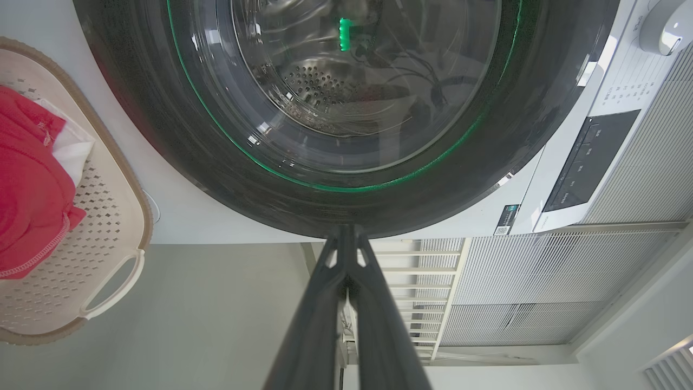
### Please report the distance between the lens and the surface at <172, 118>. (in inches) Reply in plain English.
Close to 12 in.

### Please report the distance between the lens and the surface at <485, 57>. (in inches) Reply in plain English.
Close to 11 in.

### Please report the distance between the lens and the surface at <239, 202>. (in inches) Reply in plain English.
Close to 14 in.

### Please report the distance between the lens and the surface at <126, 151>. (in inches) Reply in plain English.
Close to 14 in.

